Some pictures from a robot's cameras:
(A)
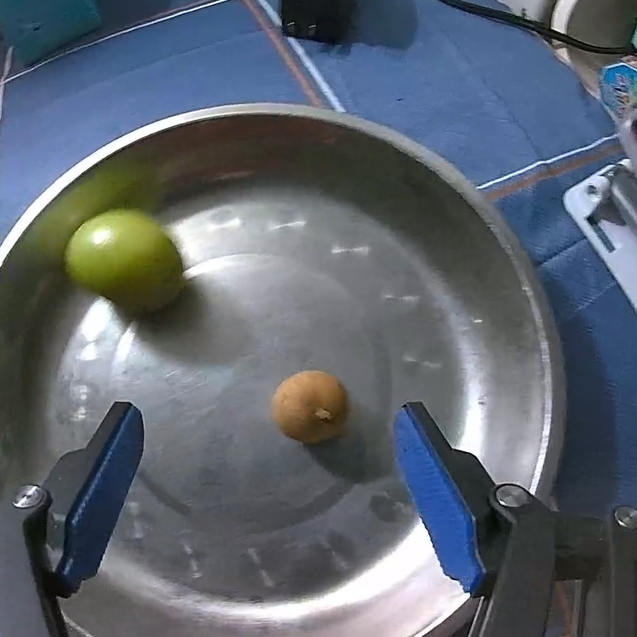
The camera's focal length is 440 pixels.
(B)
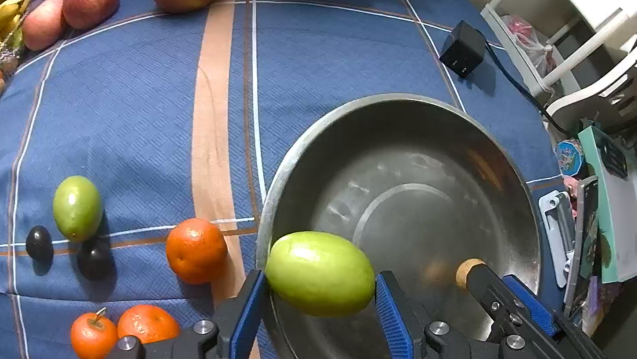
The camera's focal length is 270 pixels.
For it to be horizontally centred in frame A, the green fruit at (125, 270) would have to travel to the right.
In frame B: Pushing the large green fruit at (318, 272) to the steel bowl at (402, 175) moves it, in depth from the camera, farther
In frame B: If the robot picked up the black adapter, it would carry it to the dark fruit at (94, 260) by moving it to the left in the frame.
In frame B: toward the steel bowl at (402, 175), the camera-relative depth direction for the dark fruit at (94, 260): farther
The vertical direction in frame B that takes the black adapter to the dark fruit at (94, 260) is down.
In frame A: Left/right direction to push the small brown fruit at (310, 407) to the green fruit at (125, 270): left.
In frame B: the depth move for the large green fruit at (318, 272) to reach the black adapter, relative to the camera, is farther
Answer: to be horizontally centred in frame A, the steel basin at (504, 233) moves left.
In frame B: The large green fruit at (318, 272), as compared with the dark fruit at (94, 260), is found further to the right in the image.
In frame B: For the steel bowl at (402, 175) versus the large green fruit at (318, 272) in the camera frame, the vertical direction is up.
